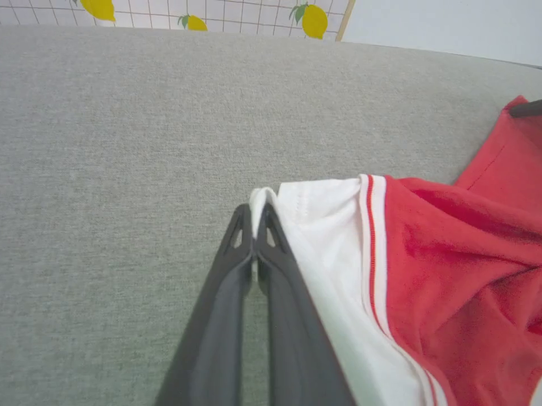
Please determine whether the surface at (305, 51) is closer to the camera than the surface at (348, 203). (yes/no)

no

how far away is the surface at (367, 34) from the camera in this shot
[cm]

103.4 centimetres

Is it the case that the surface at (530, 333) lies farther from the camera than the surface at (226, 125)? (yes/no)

no

